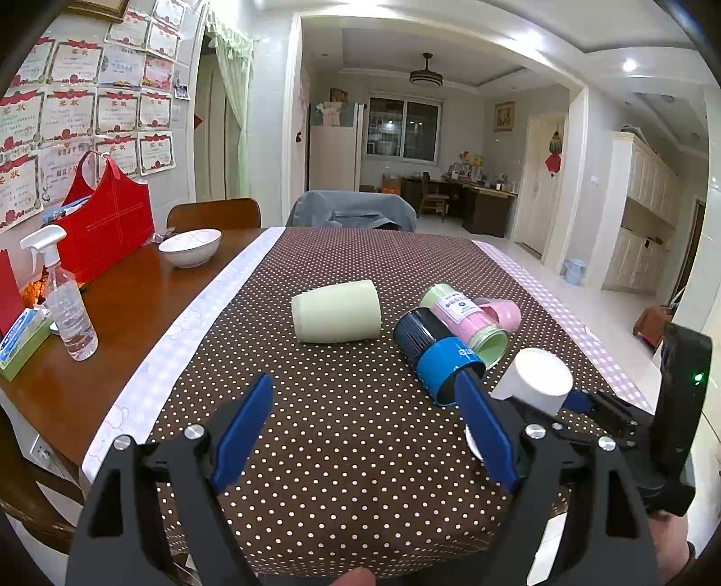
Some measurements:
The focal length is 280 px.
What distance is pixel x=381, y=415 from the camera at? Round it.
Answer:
about 26 cm
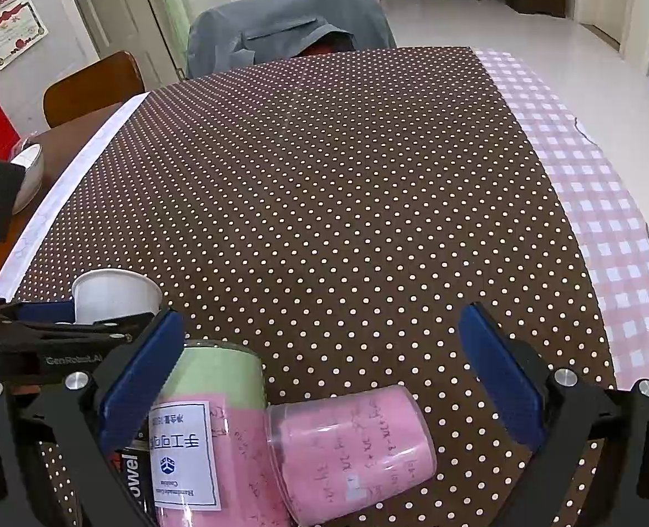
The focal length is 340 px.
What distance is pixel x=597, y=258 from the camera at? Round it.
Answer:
about 21 cm
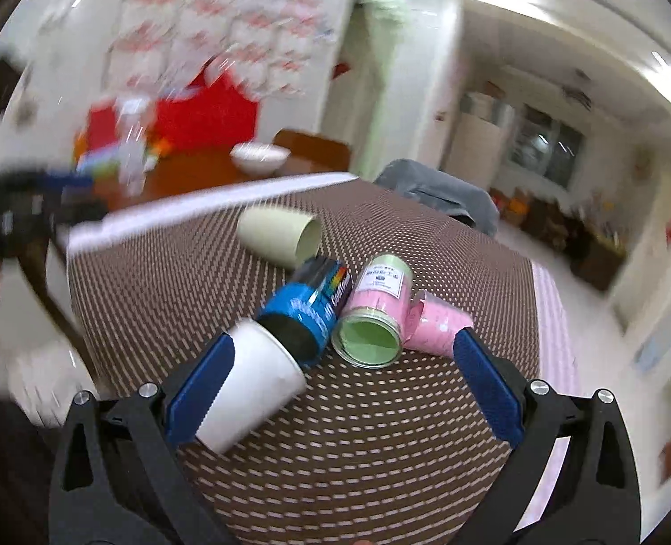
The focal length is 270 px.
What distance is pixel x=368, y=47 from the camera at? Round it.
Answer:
about 182 cm
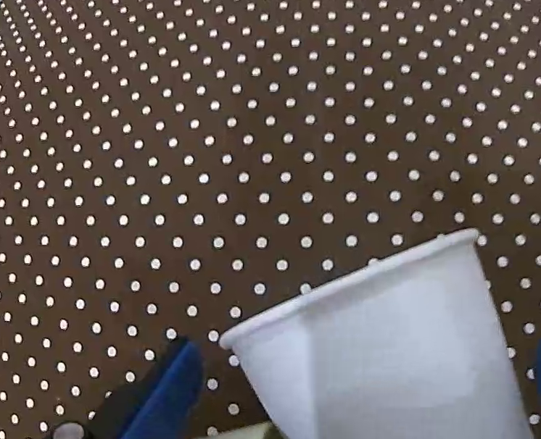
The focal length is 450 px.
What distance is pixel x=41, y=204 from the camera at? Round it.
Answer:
about 19 cm
